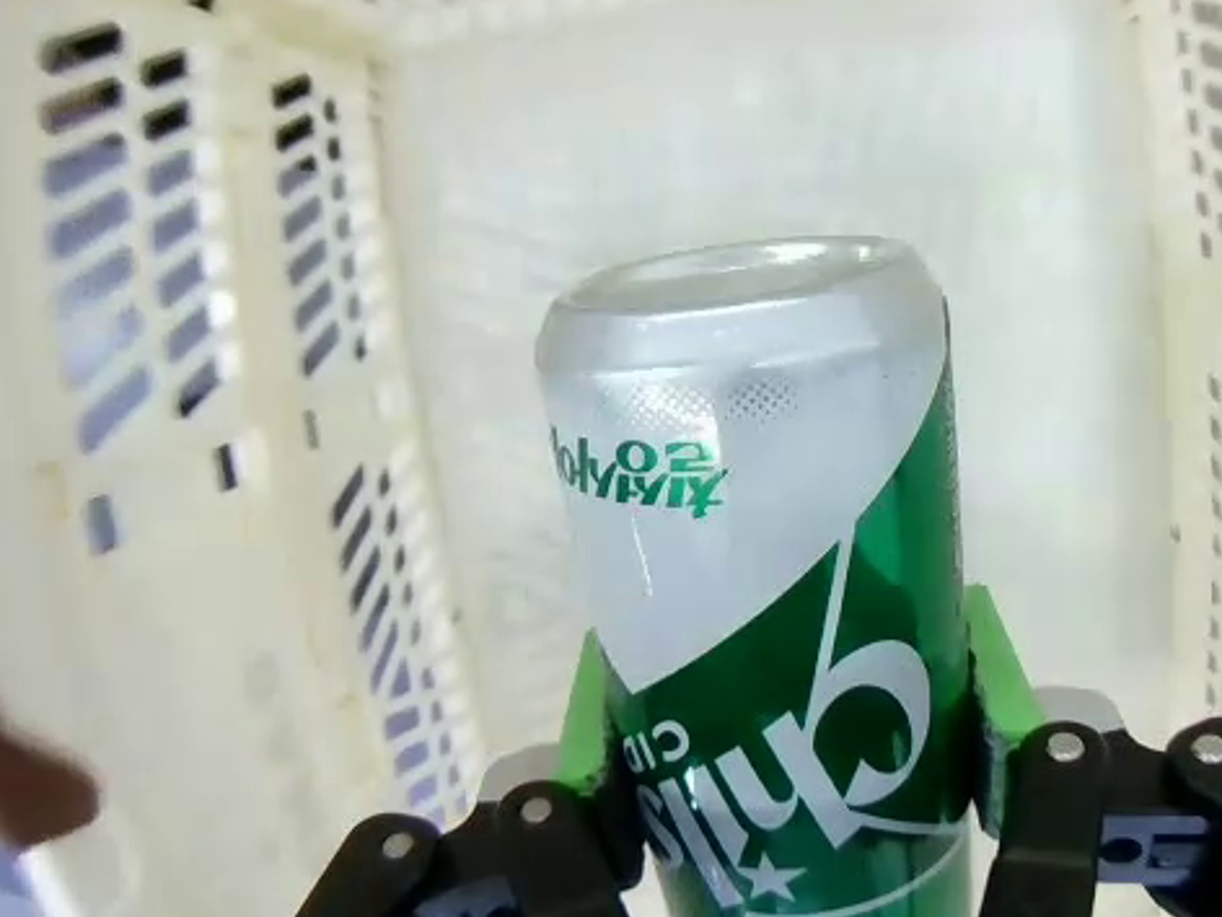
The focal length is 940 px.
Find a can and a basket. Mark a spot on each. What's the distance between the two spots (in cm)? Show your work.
Can: pixel (749, 397), depth: about 9.6 cm
Basket: pixel (306, 55), depth: about 21.6 cm
Gap in the image plane: about 14.3 cm
Depth gap = 21.6 - 9.6 = 12.0 cm
Distance = sqrt(gap in the image plane^2 + depth gap^2) = sqrt(14.3^2 + 12.0^2) = 18.7 cm
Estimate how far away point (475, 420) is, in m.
0.285
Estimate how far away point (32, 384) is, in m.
0.118
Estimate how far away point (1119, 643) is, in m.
0.285
